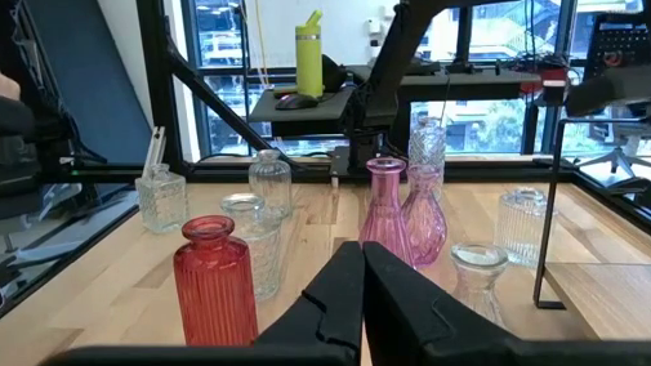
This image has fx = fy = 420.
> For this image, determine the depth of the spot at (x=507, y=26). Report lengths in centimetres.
approx. 273.4 centimetres
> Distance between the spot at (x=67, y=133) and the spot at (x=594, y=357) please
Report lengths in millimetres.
approx. 902 millimetres
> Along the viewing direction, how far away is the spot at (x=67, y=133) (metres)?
approx. 0.775 metres
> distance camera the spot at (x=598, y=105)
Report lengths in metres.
approx. 0.264 metres
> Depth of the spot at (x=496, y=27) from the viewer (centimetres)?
approx. 274.2 centimetres
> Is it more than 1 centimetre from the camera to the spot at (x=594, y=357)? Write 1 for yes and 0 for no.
1
